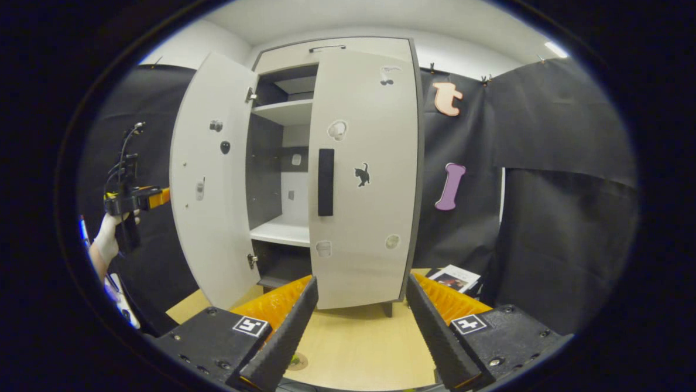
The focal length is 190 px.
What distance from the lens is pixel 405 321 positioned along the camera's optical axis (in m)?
0.481

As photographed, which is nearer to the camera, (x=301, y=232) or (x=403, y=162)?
(x=403, y=162)

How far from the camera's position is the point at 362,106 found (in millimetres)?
394

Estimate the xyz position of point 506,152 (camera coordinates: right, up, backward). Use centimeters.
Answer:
(85.6, 28.6, -72.3)

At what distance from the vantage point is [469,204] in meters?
0.920

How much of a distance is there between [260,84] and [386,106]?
43.1 cm

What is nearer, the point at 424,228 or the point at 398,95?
the point at 398,95

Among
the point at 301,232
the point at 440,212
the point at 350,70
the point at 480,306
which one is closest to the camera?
the point at 480,306

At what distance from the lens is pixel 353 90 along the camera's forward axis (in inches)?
15.12

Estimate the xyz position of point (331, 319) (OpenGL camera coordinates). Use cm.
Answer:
(-6.5, -49.0, -52.5)

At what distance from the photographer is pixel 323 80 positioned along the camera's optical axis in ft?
1.214

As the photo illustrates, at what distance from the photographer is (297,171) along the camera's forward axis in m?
0.759

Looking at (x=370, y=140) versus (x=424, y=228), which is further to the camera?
(x=424, y=228)

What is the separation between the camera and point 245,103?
0.429 meters

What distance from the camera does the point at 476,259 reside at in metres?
0.933

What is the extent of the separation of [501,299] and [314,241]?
1.069 metres

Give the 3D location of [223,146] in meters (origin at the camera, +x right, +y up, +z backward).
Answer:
(-0.317, 0.146, -0.388)

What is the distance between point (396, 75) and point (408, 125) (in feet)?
0.542

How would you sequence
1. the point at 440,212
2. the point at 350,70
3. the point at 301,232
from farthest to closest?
the point at 440,212 → the point at 301,232 → the point at 350,70

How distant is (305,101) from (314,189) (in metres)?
0.306

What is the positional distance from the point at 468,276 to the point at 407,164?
1.893 ft

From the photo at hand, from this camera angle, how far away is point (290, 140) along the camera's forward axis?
0.738 meters

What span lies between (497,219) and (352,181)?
3.442 ft
